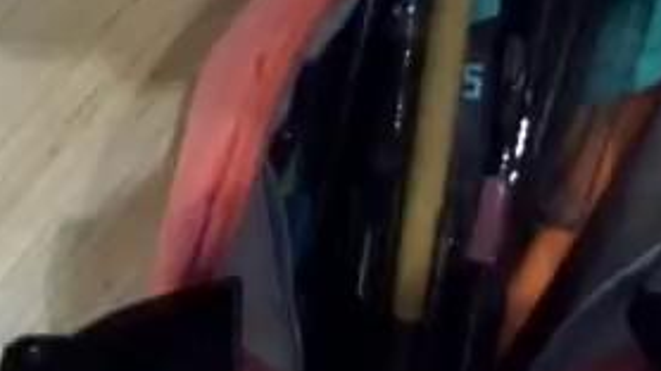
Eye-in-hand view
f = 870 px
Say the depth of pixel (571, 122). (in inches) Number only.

9.2

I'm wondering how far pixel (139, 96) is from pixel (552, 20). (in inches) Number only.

4.5

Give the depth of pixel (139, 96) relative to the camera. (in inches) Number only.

9.7

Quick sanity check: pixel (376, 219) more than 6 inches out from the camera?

Yep

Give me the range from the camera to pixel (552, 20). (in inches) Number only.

9.1

